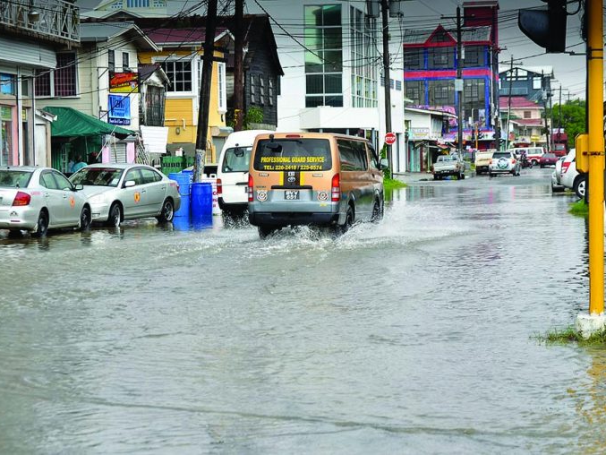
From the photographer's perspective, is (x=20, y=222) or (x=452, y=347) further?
(x=20, y=222)

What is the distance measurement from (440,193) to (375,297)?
34.0 m

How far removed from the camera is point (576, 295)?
1296 centimetres

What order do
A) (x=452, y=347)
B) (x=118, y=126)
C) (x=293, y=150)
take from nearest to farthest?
(x=452, y=347) < (x=293, y=150) < (x=118, y=126)

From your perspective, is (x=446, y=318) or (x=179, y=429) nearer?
(x=179, y=429)

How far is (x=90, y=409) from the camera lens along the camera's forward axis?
7.31 m

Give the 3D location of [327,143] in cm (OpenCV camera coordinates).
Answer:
(46, -159, 2094)

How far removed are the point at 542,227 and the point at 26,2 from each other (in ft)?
62.8

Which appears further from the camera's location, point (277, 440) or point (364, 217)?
point (364, 217)

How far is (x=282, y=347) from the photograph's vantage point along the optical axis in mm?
9672

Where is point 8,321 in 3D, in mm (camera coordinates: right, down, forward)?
(-3032, 963, 11337)

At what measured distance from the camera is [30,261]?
58.2 feet

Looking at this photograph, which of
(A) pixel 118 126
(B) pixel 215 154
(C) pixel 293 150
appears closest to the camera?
(C) pixel 293 150

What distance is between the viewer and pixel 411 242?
2063 cm

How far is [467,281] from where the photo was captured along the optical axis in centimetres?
1453

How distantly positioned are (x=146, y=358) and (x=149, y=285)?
203 inches

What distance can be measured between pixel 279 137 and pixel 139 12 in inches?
1970

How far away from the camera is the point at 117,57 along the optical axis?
46.4 meters

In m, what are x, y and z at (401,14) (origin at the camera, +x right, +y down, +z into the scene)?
(5.84, -12.61, 65.23)

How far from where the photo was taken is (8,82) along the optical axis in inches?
1454

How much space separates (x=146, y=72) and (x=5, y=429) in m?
43.1

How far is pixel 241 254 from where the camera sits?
60.6 ft

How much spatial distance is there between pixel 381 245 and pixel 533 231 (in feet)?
16.7
